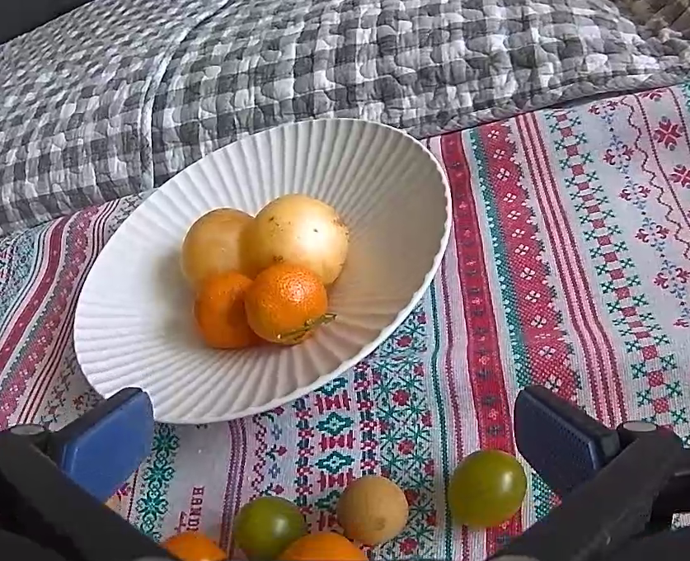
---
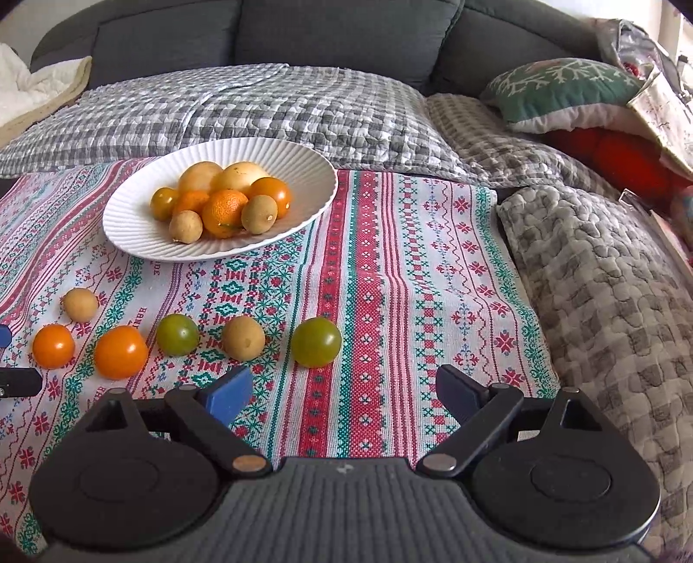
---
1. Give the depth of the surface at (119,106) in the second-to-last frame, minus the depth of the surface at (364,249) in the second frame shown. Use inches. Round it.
7 inches
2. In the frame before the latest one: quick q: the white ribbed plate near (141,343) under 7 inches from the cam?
Nope
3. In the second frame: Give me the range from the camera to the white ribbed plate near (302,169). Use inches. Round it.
About 12 inches
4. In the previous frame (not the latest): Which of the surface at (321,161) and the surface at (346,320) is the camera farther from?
The surface at (321,161)
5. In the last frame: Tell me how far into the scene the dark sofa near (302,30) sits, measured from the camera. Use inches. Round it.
About 25 inches
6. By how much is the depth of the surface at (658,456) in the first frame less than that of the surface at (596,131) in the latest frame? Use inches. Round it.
10 inches
